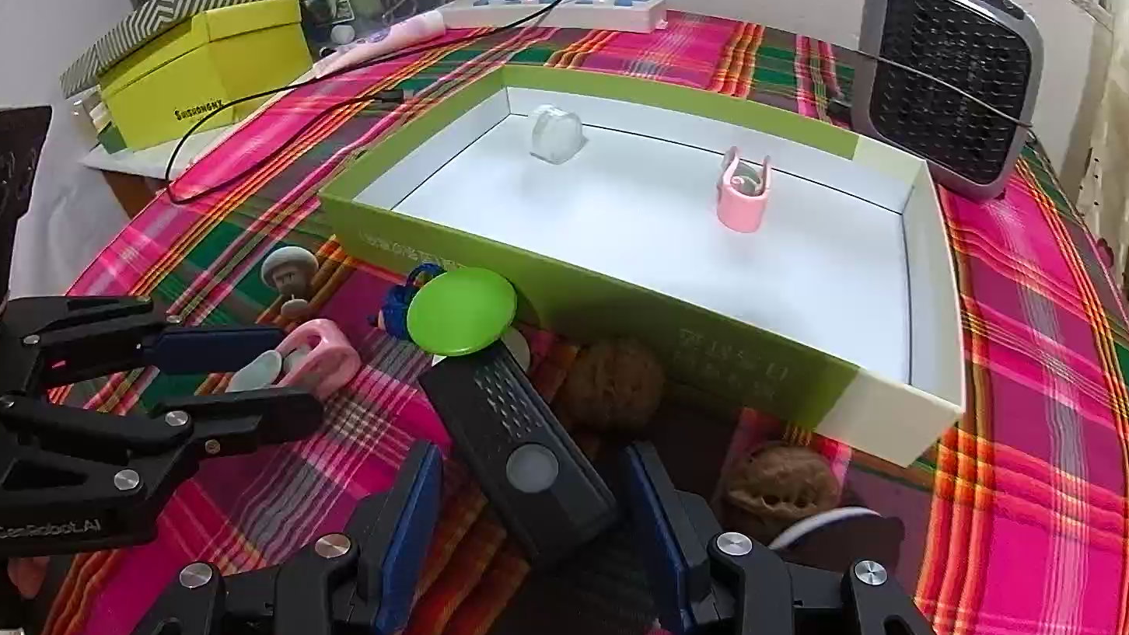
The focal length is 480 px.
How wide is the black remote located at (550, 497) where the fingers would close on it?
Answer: The black remote located at (550, 497): about 1.0 inches.
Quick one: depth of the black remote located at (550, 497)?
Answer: 4.3 inches, roughly.
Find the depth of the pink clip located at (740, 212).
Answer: It's about 7.1 inches away.
